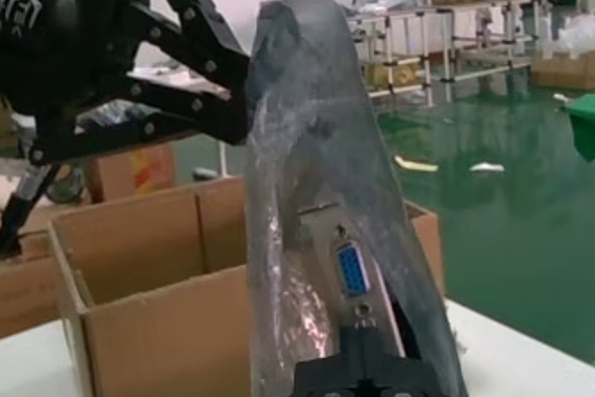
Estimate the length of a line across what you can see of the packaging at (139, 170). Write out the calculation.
Real span ≈ 26.3 cm
Endpoints: (85, 182), (174, 164)
Apparent span = sqrt((174 - 85)^2 + (182 - 164)^2) = 91 px
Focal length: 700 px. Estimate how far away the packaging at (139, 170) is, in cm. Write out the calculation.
Depth = focal length * real span / apparent span = 700 * 26.3 / 91 = 202.3 cm
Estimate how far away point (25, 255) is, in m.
1.796
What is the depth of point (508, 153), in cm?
374.5
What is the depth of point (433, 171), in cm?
355.4
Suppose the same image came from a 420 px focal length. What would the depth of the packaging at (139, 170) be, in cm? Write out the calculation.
Depth = focal length * real span / apparent span = 420 * 26.3 / 91 = 121.4 cm
